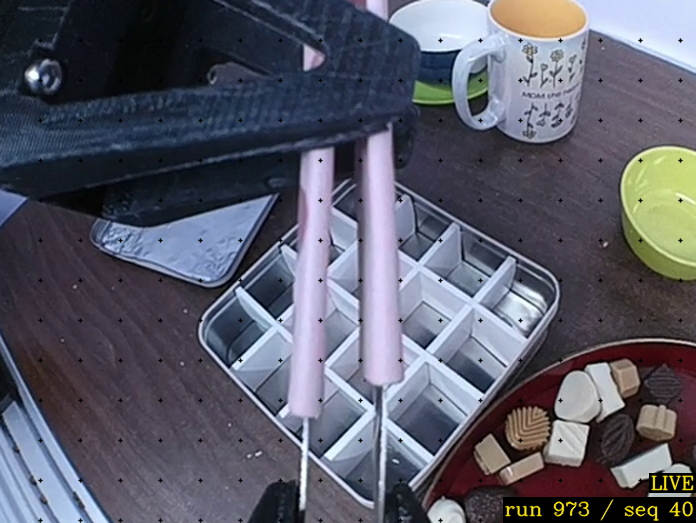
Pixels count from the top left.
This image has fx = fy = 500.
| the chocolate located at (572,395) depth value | 29.0cm. |
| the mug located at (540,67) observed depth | 35.2cm. |
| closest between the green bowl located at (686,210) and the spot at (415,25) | The green bowl located at (686,210). |
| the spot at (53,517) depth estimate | 31.9cm. |
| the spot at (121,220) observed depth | 11.6cm. |
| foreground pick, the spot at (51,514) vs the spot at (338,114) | The spot at (338,114). |
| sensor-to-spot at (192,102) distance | 7.3cm. |
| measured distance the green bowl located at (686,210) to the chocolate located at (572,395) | 19.5cm. |
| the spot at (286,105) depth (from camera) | 7.6cm. |
